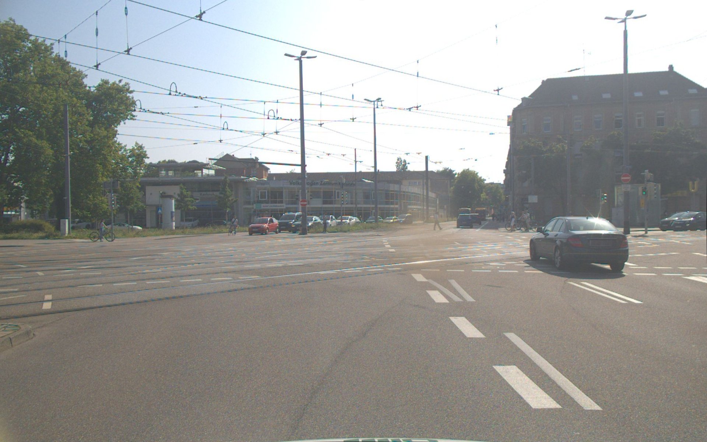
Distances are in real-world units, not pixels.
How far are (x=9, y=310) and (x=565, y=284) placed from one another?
35.7ft

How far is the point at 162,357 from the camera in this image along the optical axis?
21.5 feet

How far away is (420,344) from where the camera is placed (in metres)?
7.32

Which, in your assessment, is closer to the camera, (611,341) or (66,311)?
(611,341)

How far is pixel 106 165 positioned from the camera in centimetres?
6427

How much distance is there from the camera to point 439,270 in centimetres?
1610

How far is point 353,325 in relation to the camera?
27.7 ft

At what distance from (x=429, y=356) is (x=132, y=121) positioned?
236ft

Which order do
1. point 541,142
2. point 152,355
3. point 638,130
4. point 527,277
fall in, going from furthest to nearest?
point 638,130, point 541,142, point 527,277, point 152,355

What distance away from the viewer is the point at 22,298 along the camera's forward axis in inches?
436

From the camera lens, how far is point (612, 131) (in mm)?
71985

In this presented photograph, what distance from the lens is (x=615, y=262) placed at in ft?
51.2

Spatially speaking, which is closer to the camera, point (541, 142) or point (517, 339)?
point (517, 339)

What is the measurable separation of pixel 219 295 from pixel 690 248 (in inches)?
832

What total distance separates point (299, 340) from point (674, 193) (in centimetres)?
8240

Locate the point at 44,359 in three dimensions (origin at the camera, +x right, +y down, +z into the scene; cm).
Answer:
(-345, 148, 650)

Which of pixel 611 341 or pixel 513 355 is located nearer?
pixel 513 355

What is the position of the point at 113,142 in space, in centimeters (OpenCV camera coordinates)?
(-2656, -769, 6425)

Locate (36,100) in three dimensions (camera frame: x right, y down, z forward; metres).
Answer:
(-29.76, -10.29, 54.84)

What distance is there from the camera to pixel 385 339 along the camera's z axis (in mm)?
7661

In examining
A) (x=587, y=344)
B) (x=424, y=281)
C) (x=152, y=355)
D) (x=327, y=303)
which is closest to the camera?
(x=152, y=355)

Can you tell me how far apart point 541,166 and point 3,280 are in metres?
68.0

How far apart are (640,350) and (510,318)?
2.34 meters
